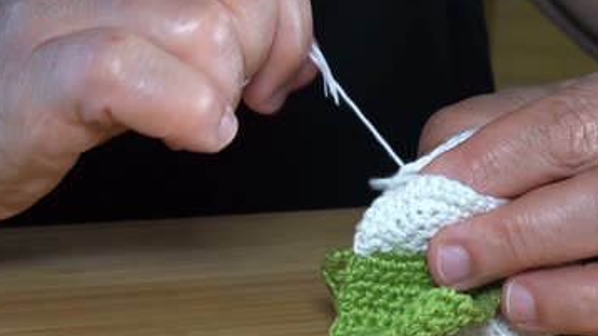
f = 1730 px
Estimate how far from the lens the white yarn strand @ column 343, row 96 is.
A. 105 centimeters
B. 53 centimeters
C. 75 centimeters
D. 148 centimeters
B
